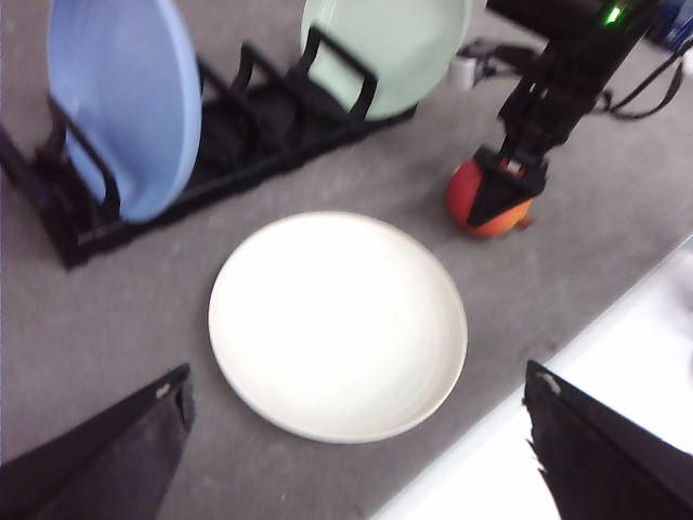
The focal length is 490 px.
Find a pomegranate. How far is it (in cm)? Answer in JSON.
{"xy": [462, 193], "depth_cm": 47.2}
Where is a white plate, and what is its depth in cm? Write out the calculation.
Position in the image: (335, 325)
Edge pixels: (208, 327), (467, 327)
Span in the image = 467 - 208 = 259 px
Physical span ≈ 20.7 cm
Distance from the camera = focal length · physical span / span in the image = 490 · 20.7 / 259 = 39.2 cm
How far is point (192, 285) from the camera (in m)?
0.41
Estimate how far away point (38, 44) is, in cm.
53.6
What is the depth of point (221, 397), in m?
0.36
